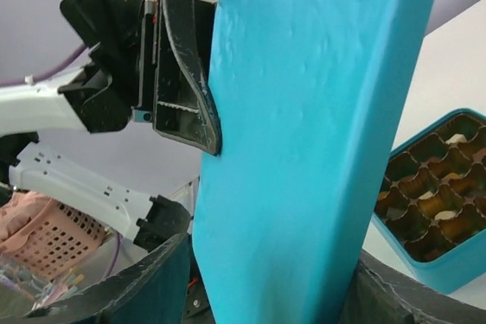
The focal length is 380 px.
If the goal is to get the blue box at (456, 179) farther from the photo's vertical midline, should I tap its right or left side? Left.
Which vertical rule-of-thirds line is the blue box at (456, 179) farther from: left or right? Left.
